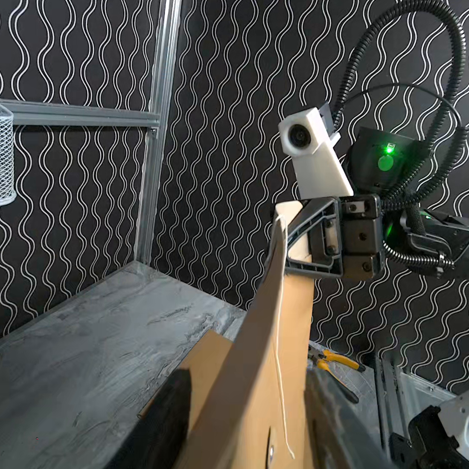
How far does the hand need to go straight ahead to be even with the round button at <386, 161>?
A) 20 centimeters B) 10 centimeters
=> A
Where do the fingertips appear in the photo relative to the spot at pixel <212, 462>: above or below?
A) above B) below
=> A
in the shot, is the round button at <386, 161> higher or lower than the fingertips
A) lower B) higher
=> B
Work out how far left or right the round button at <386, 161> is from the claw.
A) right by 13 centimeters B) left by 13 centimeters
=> A
